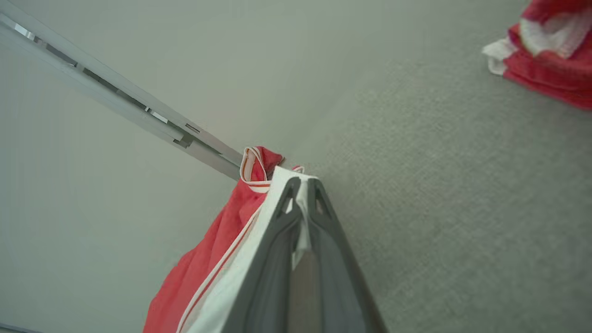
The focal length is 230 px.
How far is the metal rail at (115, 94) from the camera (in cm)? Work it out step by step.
Physical size ~ 8.0 cm
Endpoints: (107, 107), (126, 78)
Size in the image = sqrt((126 - 107)**2 + (107 - 78)**2) = 35 px
Depth = focal length * physical size / size in the image = 230 * 8.0 / 35 = 52.6 cm
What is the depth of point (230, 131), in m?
0.596
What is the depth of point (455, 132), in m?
0.148
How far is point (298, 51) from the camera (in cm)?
53.4
